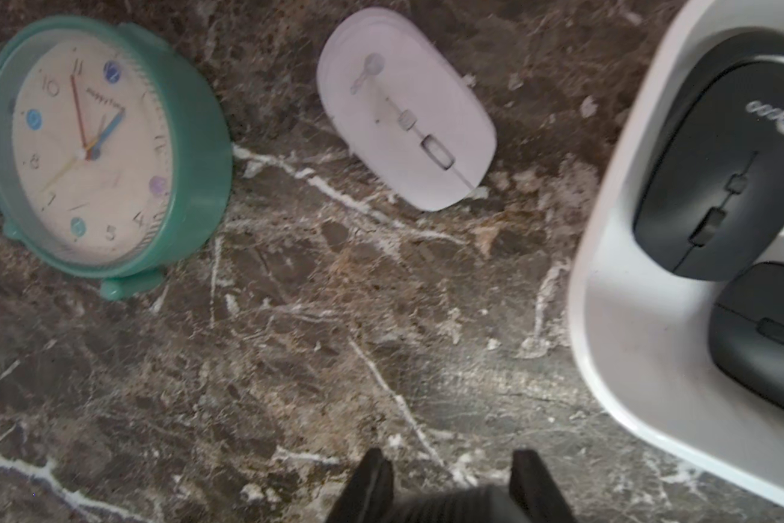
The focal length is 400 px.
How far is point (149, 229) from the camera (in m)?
0.206
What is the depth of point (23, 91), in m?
0.217
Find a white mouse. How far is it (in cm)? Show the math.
Location: (411, 120)
Edges: (354, 153), (451, 66)
Size in pixels = √((451 − 354)² + (153 − 66)²) = 130 px
Actual size ≈ 5.8 cm
Distance from the camera = focal length × actual size / size in pixels = 400 × 5.8 / 130 = 17.8 cm
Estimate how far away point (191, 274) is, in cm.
24.7
